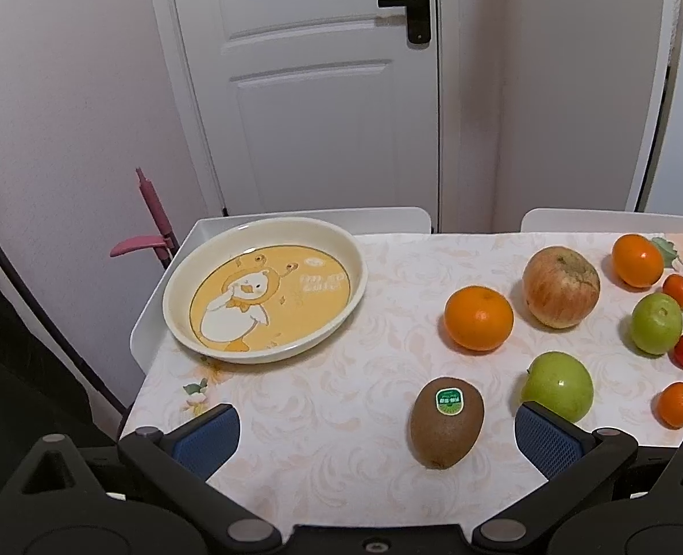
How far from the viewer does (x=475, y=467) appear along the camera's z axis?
0.272m

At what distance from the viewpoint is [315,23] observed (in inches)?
43.14

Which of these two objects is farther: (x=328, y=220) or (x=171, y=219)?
(x=171, y=219)

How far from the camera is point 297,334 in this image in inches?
15.12

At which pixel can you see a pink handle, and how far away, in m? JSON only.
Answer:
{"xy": [145, 239], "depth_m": 0.646}

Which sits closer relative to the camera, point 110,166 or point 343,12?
point 110,166

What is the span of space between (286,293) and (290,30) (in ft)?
3.341

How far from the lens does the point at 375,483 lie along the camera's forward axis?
0.274 metres

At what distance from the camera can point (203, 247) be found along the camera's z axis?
0.459m

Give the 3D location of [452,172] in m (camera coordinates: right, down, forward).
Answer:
(0.363, -0.353, 1.361)

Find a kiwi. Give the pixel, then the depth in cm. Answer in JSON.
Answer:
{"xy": [447, 423], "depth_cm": 26.7}

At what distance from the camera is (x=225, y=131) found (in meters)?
1.340

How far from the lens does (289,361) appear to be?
370mm

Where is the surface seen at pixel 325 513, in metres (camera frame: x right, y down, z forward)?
(-0.014, 0.160, 0.260)

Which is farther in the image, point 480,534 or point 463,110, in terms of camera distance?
point 463,110

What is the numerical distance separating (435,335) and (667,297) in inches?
8.75

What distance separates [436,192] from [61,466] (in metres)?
1.437

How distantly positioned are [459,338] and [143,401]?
278 millimetres

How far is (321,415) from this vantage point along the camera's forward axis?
324 mm
